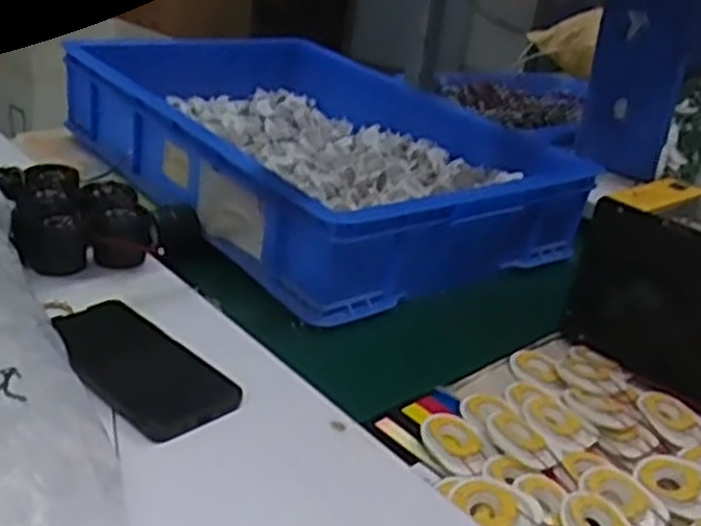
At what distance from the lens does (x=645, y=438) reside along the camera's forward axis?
65.5 centimetres

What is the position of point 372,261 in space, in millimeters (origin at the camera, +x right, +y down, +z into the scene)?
(21, -1, 790)

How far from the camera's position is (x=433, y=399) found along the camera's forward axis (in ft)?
2.195

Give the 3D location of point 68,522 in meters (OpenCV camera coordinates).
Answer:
(-0.143, 0.132, 0.416)

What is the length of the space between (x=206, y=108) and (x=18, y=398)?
0.816 metres

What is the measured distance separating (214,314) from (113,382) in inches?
5.10

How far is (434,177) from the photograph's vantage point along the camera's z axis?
105.7 centimetres

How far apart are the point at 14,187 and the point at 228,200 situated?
0.699 feet

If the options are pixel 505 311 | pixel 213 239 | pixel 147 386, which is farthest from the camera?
pixel 505 311

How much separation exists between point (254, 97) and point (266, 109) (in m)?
0.037

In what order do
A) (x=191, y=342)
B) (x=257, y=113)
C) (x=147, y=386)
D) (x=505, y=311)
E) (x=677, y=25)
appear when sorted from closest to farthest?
(x=147, y=386), (x=191, y=342), (x=505, y=311), (x=677, y=25), (x=257, y=113)

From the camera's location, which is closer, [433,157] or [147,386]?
[147,386]

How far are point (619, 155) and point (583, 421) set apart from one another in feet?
2.225

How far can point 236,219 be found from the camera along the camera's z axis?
87.3 cm

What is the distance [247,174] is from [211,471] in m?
0.365

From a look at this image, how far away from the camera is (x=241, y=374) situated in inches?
24.05

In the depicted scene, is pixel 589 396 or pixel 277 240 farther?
pixel 277 240

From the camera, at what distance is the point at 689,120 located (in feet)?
4.078

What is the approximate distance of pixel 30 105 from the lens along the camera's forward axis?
8.388 ft

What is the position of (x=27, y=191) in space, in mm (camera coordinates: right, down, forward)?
(-307, -68, 779)

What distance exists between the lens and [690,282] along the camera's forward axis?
68.8 centimetres

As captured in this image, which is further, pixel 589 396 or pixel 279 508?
pixel 589 396

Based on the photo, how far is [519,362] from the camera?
736 mm
